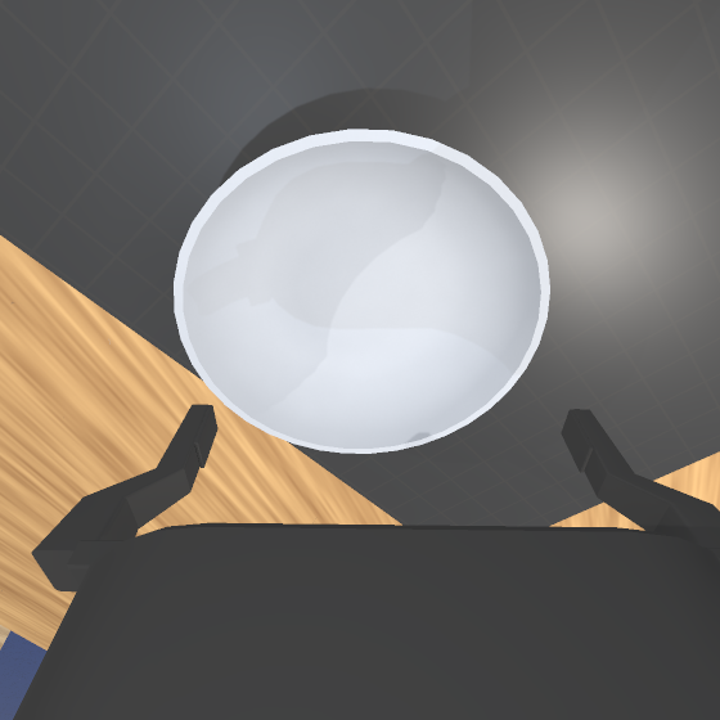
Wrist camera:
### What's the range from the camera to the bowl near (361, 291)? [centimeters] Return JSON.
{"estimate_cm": 18}

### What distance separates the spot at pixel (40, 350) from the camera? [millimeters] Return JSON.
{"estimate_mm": 205}

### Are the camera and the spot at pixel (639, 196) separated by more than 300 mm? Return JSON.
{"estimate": false}

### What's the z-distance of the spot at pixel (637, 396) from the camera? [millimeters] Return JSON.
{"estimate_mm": 226}

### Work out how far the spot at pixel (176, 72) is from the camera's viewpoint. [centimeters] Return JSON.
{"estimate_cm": 14}

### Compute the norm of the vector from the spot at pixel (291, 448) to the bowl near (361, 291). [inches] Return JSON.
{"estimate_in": 4}

